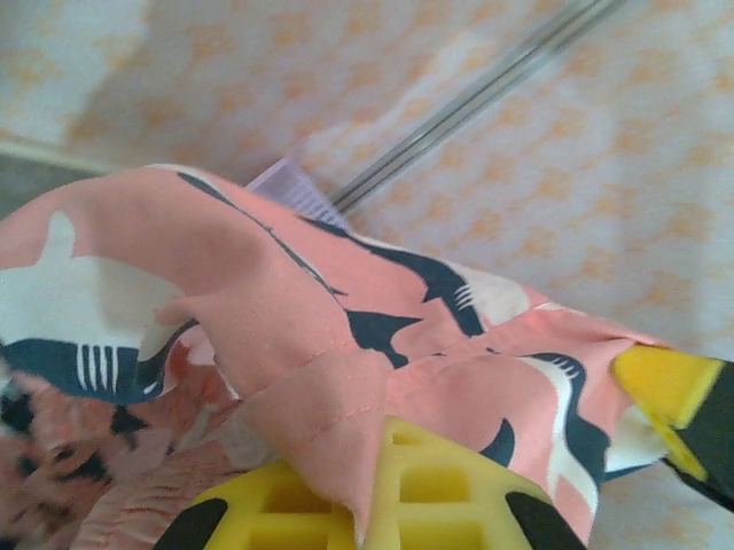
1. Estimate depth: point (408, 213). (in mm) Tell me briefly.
Around 860 mm.
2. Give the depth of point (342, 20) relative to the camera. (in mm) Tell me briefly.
553 mm, roughly.
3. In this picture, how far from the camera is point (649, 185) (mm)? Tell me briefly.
Maybe 610 mm.
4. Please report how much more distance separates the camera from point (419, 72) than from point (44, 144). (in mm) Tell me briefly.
130 mm.
